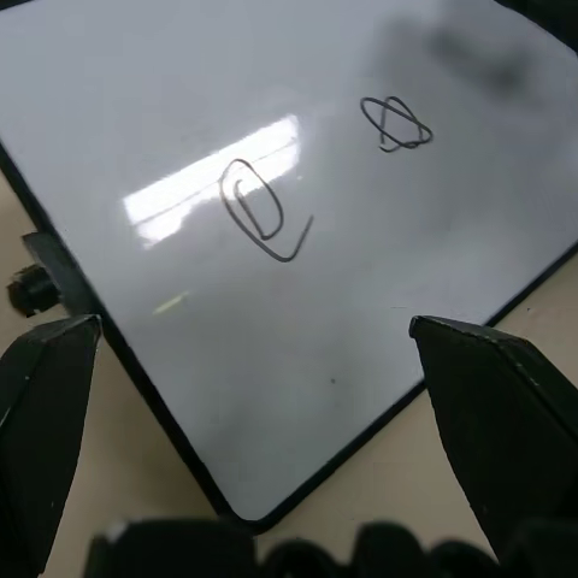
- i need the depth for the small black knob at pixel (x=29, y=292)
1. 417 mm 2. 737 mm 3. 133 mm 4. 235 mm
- 3
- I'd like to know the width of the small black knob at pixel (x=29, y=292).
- 13 mm
